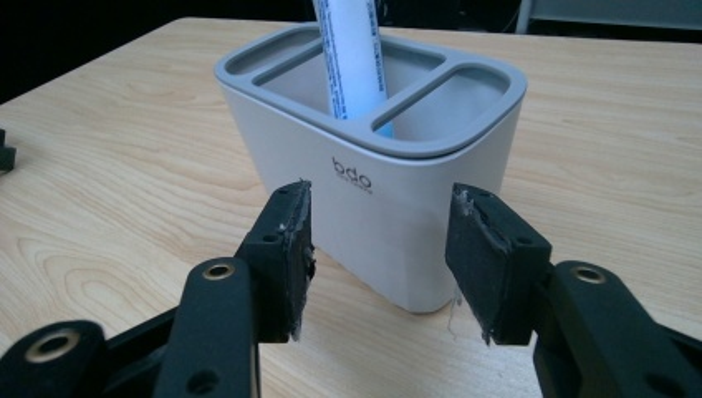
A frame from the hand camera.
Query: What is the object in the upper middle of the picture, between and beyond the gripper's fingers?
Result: It is a light grey holder with a divided, open top.
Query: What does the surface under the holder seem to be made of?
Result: Light-coloured wood or wood laminate
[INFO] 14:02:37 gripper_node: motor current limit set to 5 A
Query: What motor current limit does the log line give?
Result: 5 A
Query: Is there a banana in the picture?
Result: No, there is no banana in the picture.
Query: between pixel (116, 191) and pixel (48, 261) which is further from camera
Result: pixel (116, 191)
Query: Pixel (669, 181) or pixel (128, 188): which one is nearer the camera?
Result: pixel (669, 181)
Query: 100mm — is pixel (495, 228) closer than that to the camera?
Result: yes
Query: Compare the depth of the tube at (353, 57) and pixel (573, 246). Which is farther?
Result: pixel (573, 246)
